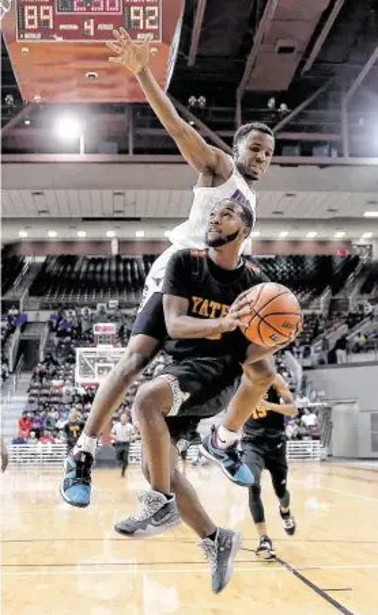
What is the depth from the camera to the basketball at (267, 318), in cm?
331.4
